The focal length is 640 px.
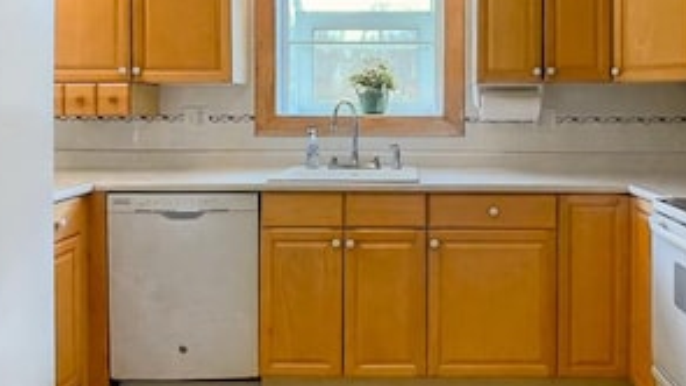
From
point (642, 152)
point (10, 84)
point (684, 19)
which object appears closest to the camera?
point (10, 84)

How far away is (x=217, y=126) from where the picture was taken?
320cm

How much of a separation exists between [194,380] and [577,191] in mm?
1699

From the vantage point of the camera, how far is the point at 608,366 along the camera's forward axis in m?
2.52

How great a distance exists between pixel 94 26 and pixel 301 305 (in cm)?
151

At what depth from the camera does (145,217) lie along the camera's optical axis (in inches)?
105

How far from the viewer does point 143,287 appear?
2.70m

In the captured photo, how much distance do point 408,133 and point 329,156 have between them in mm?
398

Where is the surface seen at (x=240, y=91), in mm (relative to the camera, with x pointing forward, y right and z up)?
(3162, -486, 505)

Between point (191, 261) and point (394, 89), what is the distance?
4.02ft

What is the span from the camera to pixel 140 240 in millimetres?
2668

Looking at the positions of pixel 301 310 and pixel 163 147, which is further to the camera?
pixel 163 147

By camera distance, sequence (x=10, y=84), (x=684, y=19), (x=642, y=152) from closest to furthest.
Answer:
1. (x=10, y=84)
2. (x=684, y=19)
3. (x=642, y=152)

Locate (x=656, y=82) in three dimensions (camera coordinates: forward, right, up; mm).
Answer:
(2754, 1442, 503)

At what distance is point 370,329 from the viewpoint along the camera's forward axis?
2610mm

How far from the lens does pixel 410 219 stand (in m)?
2.54

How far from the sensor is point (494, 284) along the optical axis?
253cm

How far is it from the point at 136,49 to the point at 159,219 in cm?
78

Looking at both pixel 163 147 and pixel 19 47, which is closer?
pixel 19 47

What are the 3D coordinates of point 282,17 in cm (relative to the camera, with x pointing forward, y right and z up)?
(314, -29, 88)

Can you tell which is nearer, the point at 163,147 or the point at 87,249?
the point at 87,249

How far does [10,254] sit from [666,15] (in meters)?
2.42

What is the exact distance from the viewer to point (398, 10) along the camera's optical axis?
3.11 metres
